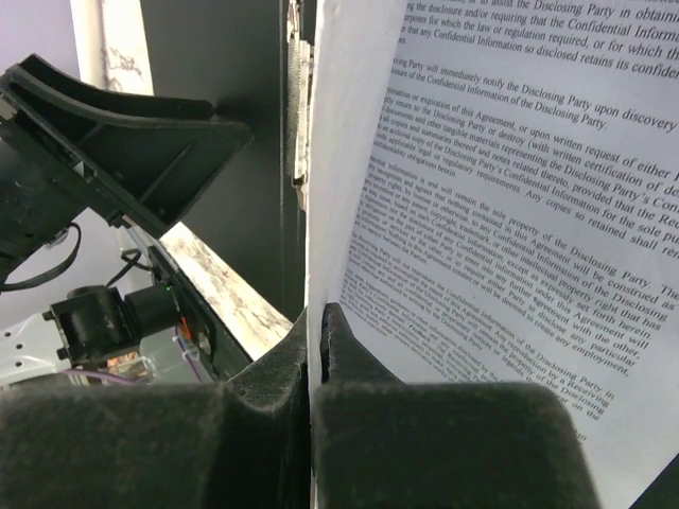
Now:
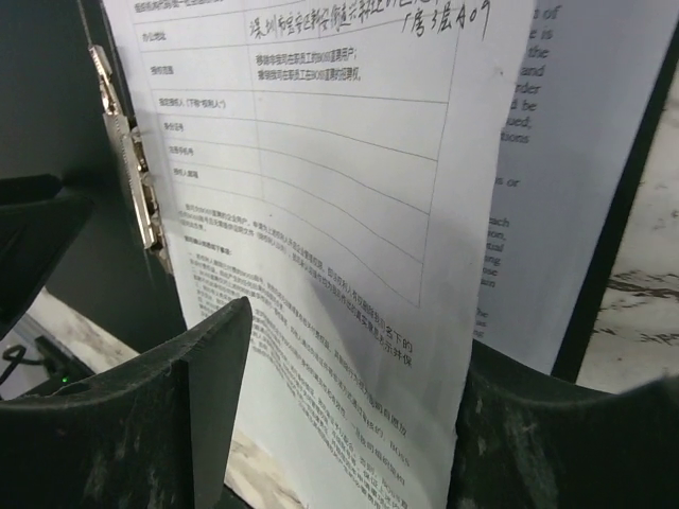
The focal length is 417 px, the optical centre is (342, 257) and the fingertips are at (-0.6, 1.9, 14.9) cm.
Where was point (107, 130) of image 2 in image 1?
[281, 60]
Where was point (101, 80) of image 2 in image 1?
[288, 8]
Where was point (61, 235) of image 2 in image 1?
[220, 153]
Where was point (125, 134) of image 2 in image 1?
[305, 61]
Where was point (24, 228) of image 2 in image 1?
[193, 140]
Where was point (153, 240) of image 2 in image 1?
[303, 171]
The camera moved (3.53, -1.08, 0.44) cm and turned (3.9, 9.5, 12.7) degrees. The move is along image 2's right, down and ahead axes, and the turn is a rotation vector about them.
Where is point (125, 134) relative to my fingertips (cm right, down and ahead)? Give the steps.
In image 1: (305, 61)
Lens distortion: small
Without the rotation = (305, 61) rotated by (-3.9, -9.5, -12.7) degrees = (196, 109)
Parallax in x = 196 - 125 = 71 px
Pixels from centre = 196 - 342 = -146 px
Depth = (focal length * move right - pixels from centre * move ahead) / parallax = (417 * 3.53 - (-146) * 0.44) / 71 = (1472.01 - (-64.24)) / 71 = 1536.25 / 71 = 21.6 cm
Right of the camera = (x - centre x) * depth / focal length = (125 - 342) * 21.6 / 417 = -11.2 cm
Down from the camera = (y - centre y) * depth / focal length = (134 - 257) * 21.6 / 417 = -6.4 cm
From the fingertips = (right, down, depth) - fingertips = (-11.2, -6.4, 21.6) - (-0.6, 1.9, 14.9) = (-10.6, -8.3, 6.7) cm
Between the fingers? no
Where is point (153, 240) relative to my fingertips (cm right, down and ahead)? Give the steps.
In image 1: (303, 171)
Lens distortion: small
Without the rotation = (303, 171) rotated by (-3.9, -9.5, -12.7) degrees = (217, 216)
Parallax in x = 217 - 153 = 64 px
Pixels from centre = 217 - 342 = -125 px
Depth = (focal length * move right - pixels from centre * move ahead) / parallax = (417 * 3.53 - (-125) * 0.44) / 64 = (1472.01 - (-55)) / 64 = 1527.01 / 64 = 23.9 cm
Right of the camera = (x - centre x) * depth / focal length = (153 - 342) * 23.9 / 417 = -10.8 cm
Down from the camera = (y - centre y) * depth / focal length = (240 - 257) * 23.9 / 417 = -1.0 cm
From the fingertips = (right, down, depth) - fingertips = (-10.8, -1.0, 23.9) - (-0.6, 1.9, 14.9) = (-10.2, -2.9, 9.0) cm
Between the fingers? no
